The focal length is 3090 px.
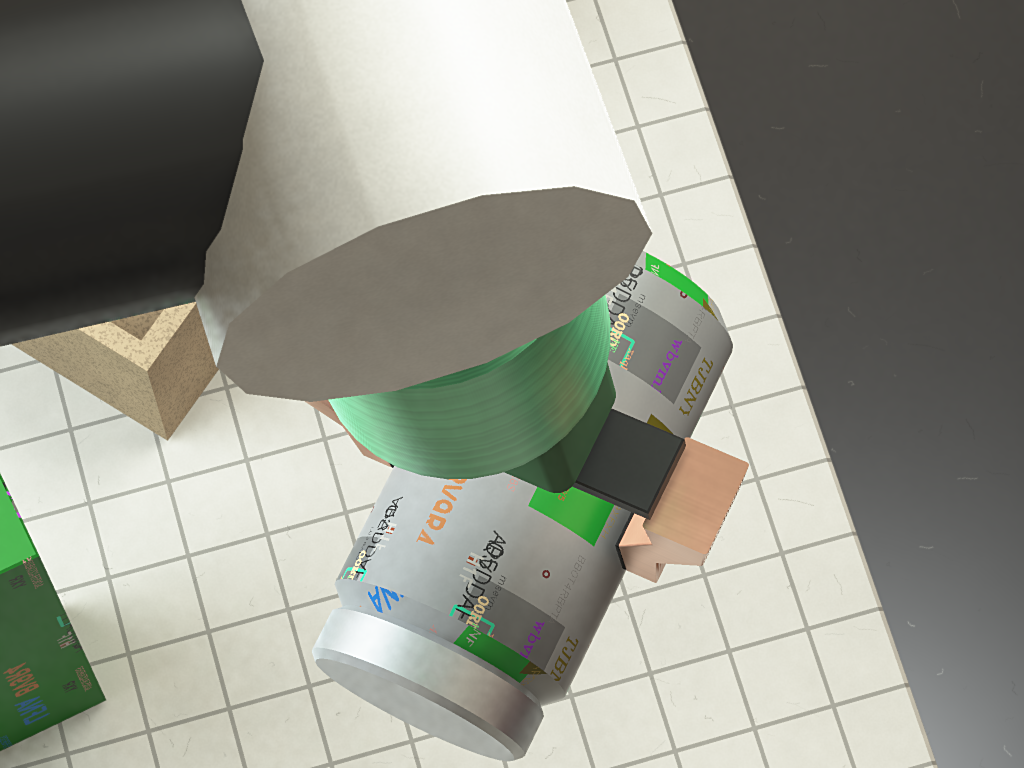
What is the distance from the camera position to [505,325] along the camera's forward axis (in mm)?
568

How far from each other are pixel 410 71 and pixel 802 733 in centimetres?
64.6

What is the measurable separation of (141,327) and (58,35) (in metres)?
0.66

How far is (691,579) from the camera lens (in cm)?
114.5

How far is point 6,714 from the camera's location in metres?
1.08

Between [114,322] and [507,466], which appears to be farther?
[114,322]

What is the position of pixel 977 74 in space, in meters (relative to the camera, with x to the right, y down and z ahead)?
(0.309, -0.205, 2.045)

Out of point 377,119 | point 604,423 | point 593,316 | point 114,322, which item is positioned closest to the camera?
point 377,119

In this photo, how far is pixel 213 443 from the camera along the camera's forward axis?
3.812 ft

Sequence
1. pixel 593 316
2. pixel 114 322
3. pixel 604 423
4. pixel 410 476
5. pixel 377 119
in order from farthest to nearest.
1. pixel 114 322
2. pixel 410 476
3. pixel 604 423
4. pixel 593 316
5. pixel 377 119

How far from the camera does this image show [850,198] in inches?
79.28

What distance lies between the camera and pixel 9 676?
104.9cm

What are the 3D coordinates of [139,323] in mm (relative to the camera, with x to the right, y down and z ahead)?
(-142, -23, 1175)

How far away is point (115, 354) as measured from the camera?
1.10m

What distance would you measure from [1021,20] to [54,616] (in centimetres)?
119.6

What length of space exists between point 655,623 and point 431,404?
0.52 m

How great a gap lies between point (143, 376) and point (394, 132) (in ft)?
1.97

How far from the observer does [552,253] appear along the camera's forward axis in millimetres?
542

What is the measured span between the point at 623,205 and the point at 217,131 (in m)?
0.07

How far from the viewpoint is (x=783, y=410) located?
1.17m

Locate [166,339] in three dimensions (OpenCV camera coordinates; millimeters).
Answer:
(-123, -16, 1096)

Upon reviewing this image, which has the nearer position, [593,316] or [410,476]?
[593,316]
